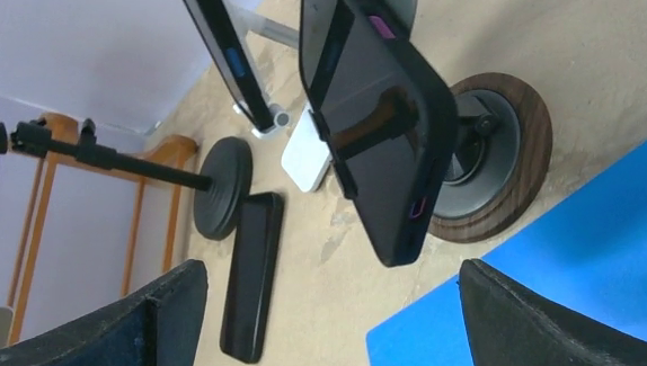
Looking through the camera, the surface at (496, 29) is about 277 mm away.
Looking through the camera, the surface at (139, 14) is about 635 mm away.
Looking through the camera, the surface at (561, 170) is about 222 mm away.
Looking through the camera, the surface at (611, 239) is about 185 mm away.
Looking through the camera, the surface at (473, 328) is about 133 mm away.
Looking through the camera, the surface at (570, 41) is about 236 mm away.
